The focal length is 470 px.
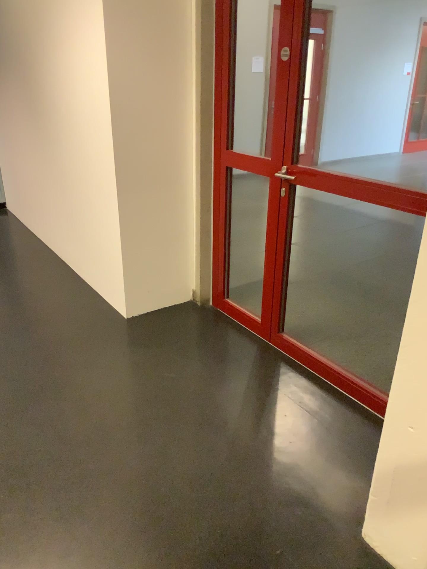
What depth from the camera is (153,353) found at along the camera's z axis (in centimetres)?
280

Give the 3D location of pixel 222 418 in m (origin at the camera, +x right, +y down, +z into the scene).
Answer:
(0.05, 0.67, 2.27)

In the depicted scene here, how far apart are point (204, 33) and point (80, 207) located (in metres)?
1.45

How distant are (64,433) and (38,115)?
2654mm

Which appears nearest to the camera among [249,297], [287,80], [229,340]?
[287,80]

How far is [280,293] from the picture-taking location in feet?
9.02

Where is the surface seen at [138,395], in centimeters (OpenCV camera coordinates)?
(-38, 60, 242)

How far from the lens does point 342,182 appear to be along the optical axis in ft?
7.31

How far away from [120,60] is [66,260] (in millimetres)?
2013

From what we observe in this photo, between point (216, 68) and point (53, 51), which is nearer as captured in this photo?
point (216, 68)

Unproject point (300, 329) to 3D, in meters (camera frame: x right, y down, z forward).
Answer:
(0.57, 0.33, 3.05)

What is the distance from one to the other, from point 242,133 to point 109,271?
1.33 metres

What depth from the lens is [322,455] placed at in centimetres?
204

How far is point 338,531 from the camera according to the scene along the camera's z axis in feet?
5.59

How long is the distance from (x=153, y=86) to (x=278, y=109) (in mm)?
815

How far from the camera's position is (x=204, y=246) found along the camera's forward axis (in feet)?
10.6

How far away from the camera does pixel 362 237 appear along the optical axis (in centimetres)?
474

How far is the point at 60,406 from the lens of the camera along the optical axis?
2.32m

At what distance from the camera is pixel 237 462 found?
6.58 feet

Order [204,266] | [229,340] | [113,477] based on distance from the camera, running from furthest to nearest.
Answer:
[204,266] → [229,340] → [113,477]

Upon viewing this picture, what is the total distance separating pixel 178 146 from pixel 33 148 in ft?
5.38

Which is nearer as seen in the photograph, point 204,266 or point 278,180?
point 278,180

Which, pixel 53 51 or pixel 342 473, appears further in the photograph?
pixel 53 51
